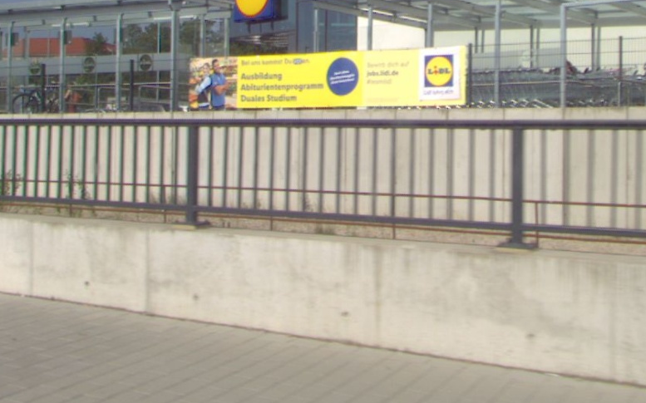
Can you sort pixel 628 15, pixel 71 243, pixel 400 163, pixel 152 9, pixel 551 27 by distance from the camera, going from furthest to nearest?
pixel 551 27, pixel 628 15, pixel 152 9, pixel 400 163, pixel 71 243

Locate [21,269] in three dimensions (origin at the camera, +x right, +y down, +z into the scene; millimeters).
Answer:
(-2426, 511, 6730)

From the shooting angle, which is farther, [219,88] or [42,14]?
[42,14]

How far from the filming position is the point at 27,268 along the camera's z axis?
6699mm

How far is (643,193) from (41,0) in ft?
45.5

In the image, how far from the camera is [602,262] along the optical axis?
1027cm

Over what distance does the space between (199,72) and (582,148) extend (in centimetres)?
789

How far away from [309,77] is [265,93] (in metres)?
1.05

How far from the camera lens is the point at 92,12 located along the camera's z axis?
18.6 m

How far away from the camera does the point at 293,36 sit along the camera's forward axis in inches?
1066

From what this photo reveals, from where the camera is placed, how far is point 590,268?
992cm

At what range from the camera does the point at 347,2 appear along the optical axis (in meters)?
20.4

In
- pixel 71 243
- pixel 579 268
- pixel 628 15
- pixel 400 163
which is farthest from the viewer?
pixel 628 15

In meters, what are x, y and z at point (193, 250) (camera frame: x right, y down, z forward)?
(-0.92, 0.32, 5.87)

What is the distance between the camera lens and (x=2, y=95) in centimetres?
1936

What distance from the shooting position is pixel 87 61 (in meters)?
18.1

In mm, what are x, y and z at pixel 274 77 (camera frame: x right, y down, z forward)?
(-946, -2354, 15984)

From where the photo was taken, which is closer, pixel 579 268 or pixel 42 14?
pixel 579 268

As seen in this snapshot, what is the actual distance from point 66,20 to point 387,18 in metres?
8.23

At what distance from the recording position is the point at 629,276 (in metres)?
9.68

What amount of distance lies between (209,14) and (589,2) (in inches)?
351

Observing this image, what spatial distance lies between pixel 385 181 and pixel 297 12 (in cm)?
1353
